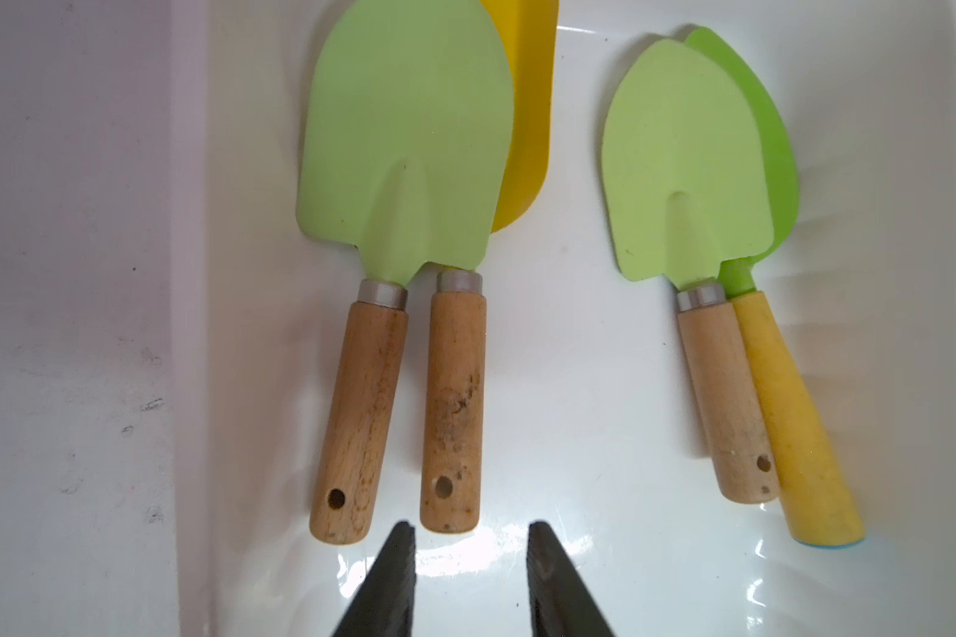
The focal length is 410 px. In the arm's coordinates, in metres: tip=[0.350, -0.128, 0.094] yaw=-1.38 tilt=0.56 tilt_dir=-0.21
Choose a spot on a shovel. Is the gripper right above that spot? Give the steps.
Shovel: pixel (684, 185)
Going straight down, the gripper lands at: (437, 479)
Gap right in the image ≈ 0.115 m
Gap up in the image ≈ 0.108 m
Image right, in the arm's axes = (cos(yaw), sin(yaw)) = (cos(-1.38), sin(-1.38)) = (0.190, -0.982)
Image up, in the arm's axes = (-sin(yaw), cos(yaw)) = (0.982, 0.190)
Move = gap right × image right + gap up × image up = 0.115 × (0.190, -0.982) + 0.108 × (0.982, 0.190) = (0.128, -0.092) m
New position = tip + move = (0.350, -0.128) + (0.128, -0.092) = (0.478, -0.220) m
Distance to move = √(0.128² + (-0.092)²) = 0.158 m
Lined up (within 0.02 m)? 0.158 ≥ 0.02, so no
